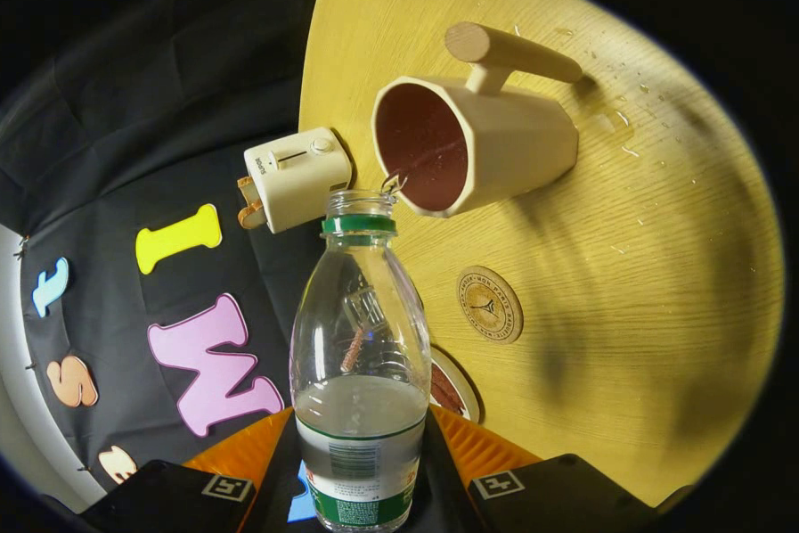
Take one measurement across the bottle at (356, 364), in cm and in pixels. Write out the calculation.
Physical span ≈ 5.8 cm
Endpoints: (290, 363), (431, 366)
Span in the image = sqrt((431 - 290)^2 + (366 - 363)^2) = 141 px
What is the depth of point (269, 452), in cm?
9.4
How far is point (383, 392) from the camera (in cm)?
10.4
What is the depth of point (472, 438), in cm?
10.1
